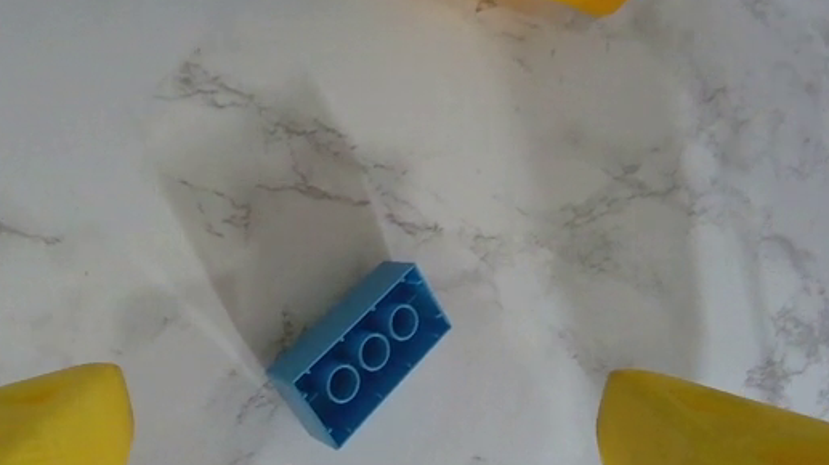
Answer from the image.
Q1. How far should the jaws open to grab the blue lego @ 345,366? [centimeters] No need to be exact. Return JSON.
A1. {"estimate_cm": 4}

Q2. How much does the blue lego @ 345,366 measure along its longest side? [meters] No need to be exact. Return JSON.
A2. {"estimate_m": 0.07}

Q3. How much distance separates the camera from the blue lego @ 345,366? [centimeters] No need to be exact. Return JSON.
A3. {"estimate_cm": 22}

